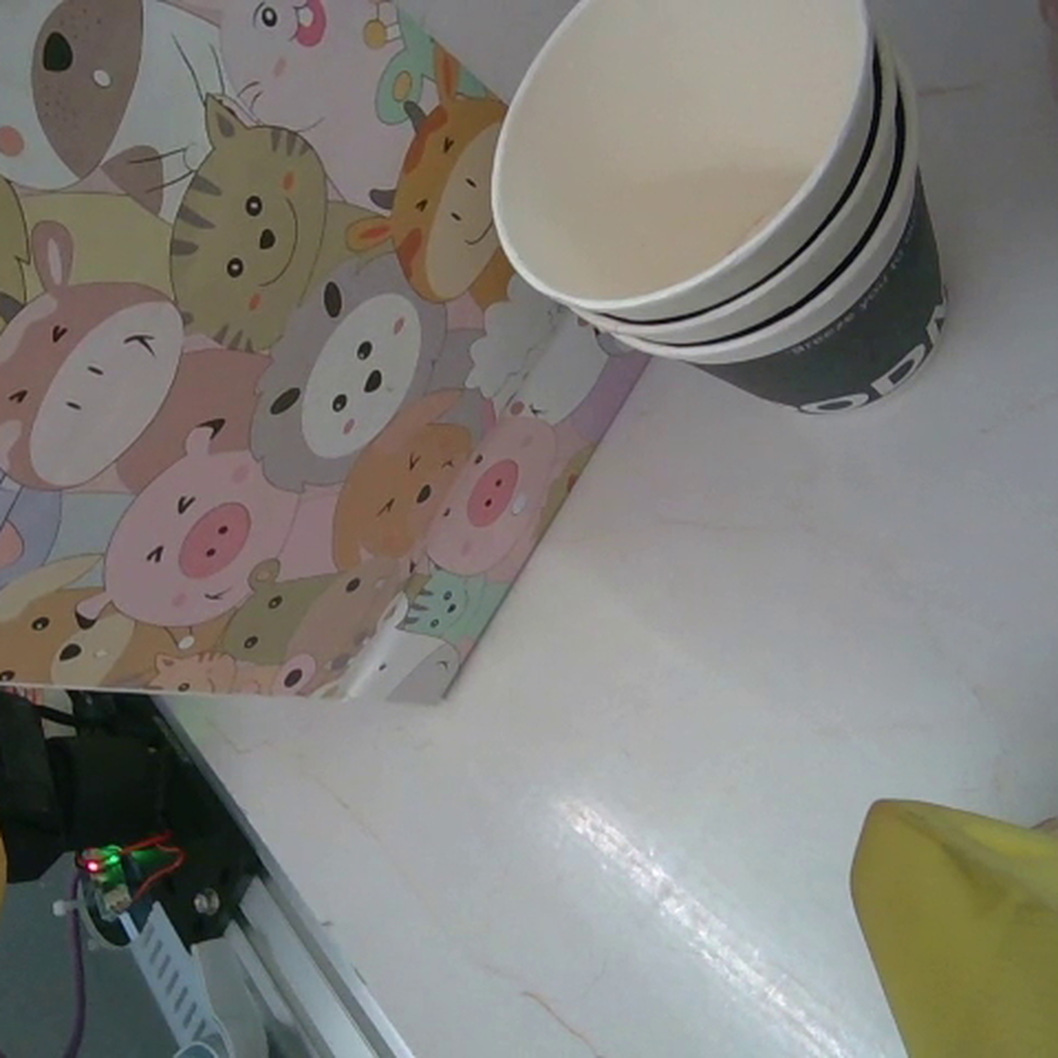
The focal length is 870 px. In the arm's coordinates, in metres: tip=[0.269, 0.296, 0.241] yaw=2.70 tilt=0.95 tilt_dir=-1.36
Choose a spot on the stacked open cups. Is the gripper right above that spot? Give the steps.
Stacked open cups: pixel (730, 199)
Going straight down, the gripper lands at: (906, 773)
Error right in the picture ~ -0.010 m
Error up in the picture ~ 0.160 m
Picture right, in the arm's axes = (cos(yaw), sin(yaw)) = (cos(2.70), sin(2.70)) = (-0.904, 0.427)
Picture up, in the arm's axes = (-sin(yaw), cos(yaw)) = (-0.427, -0.904)
Move = error right * picture right + error up * picture up = -0.010 * (-0.904, 0.427) + 0.160 * (-0.427, -0.904) = (-0.059, -0.149) m
Goal = tip + move = (0.269, 0.296) + (-0.059, -0.149) = (0.210, 0.147) m
Length of the move = sqrt((-0.059)**2 + (-0.149)**2) = 0.160 m
Lined up (within 0.02 m)? 0.160 >= 0.02, so no
